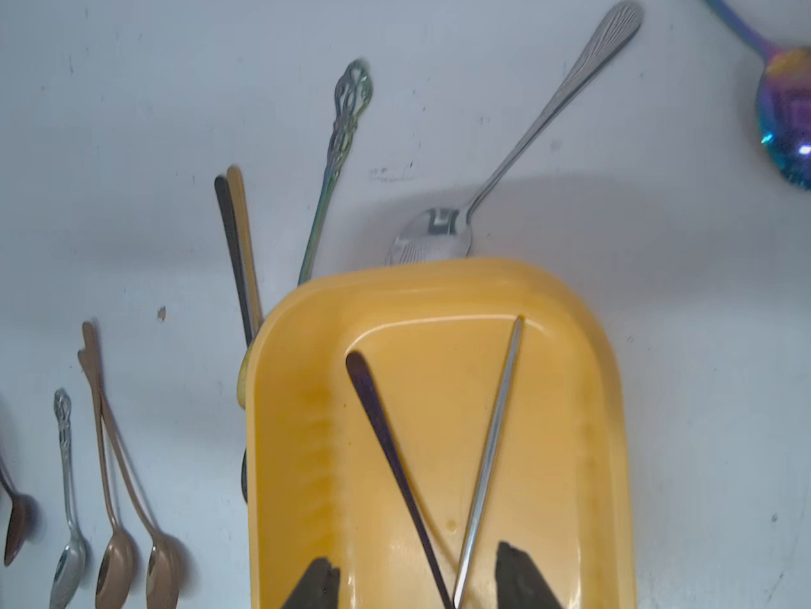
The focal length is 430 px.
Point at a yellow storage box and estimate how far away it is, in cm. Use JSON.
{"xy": [296, 428], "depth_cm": 23.0}
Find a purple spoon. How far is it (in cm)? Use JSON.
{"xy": [393, 449], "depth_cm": 24.3}
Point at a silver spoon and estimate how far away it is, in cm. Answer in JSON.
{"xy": [492, 441], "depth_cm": 22.4}
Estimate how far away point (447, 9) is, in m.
0.249
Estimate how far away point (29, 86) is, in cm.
39.9
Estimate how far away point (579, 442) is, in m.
0.209
